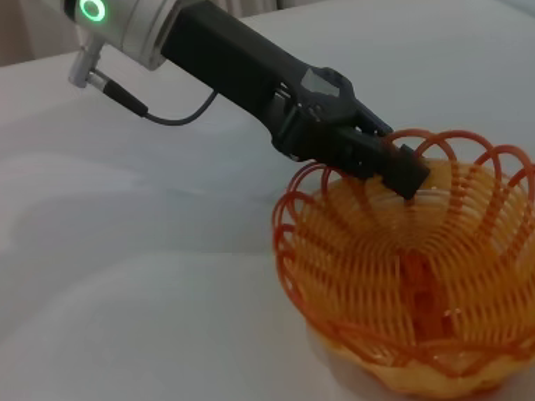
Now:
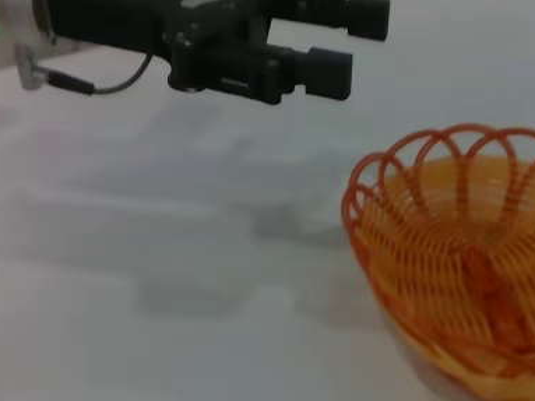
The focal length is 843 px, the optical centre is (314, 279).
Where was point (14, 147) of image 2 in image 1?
out of view
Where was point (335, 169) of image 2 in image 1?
[285, 174]
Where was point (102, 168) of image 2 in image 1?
[54, 173]
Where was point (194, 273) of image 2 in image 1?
[143, 271]
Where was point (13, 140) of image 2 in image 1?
out of view
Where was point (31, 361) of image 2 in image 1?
out of view
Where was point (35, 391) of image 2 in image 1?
out of view
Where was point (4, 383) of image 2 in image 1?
out of view
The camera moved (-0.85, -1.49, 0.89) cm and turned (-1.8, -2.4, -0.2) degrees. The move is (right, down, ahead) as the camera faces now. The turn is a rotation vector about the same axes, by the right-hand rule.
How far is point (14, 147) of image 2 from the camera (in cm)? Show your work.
In image 1: out of view, so can't triangulate
Estimated depth ≈ 56.4 cm
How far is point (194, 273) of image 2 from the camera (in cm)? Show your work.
In image 1: (143, 271)
Lens distortion: small
Without the rotation = (143, 271) rotated by (1.8, 2.4, 0.2) degrees = (179, 244)
Shift in y = 244 - 273 = -29 px
Pixels from centre = 244 - 279 = -35 px
Depth = (focal length * move down - pixels from centre * move ahead) / shift = (843 * (-1.49) - (-35) * 0.89) / (-29) = (-1256.07 - (-31.15)) / (-29) = -1224.92 / (-29) = 42.2 cm
